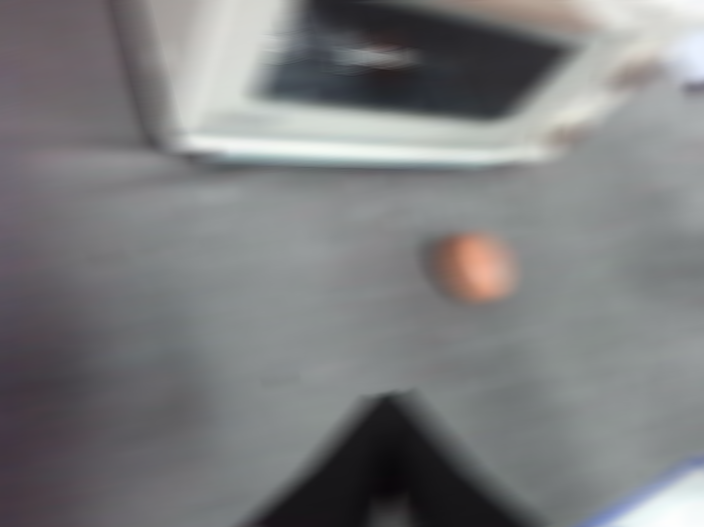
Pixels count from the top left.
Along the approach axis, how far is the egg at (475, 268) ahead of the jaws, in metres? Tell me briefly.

0.294 meters.

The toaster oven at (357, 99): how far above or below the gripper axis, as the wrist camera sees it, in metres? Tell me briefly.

That's 0.056 meters up, gripper frame.

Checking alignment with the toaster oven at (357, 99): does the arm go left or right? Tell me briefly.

That's left.

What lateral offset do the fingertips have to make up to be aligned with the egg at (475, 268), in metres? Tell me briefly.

Just about 0.067 meters right.

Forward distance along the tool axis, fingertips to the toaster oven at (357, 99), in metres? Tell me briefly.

Around 0.276 meters to go.

